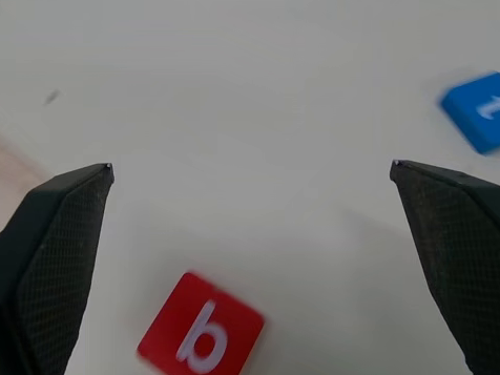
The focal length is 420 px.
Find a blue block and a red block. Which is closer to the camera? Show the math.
Blue block: at (488, 110), depth ≈ 17.3 cm
Red block: at (200, 339), depth ≈ 12.9 cm
Comparison: 12.9 < 17.3
Closer to the camera: red block
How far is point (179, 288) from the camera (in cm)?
13.6
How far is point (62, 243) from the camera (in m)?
0.071
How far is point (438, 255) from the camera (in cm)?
8.4
